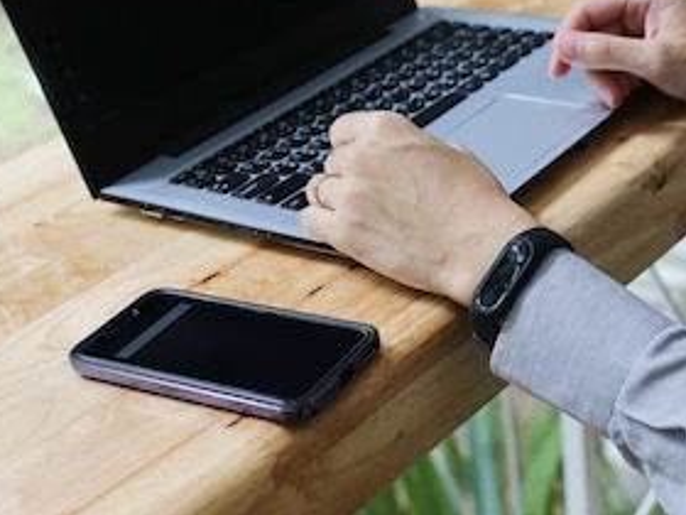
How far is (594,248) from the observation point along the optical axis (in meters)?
0.89

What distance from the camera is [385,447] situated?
0.77 meters

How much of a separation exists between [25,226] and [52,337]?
0.17 metres

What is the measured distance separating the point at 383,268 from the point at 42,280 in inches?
8.9

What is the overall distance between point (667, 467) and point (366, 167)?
0.26 metres

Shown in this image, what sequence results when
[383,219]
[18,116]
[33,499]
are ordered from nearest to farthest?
[33,499], [383,219], [18,116]

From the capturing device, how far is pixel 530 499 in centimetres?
171

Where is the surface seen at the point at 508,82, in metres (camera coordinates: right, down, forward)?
(0.12, -0.13, 1.06)

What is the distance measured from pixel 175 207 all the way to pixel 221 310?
138 mm

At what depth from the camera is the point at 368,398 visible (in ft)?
2.47

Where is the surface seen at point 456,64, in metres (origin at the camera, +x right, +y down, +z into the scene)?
(0.09, -0.15, 1.10)

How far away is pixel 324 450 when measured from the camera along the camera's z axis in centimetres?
73

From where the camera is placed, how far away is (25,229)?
0.99 metres

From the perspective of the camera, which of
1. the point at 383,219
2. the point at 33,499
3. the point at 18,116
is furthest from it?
the point at 18,116

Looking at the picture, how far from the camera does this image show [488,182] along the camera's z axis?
85 cm

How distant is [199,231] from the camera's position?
0.94 meters

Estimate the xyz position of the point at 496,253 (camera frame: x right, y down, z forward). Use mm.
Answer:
(86, -2, 794)

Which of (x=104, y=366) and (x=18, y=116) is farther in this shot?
(x=18, y=116)

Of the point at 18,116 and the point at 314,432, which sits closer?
the point at 314,432

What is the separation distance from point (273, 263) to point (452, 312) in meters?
0.13

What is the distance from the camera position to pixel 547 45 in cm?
111

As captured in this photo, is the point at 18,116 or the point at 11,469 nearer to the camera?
the point at 11,469

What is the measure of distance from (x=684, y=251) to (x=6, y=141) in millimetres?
926
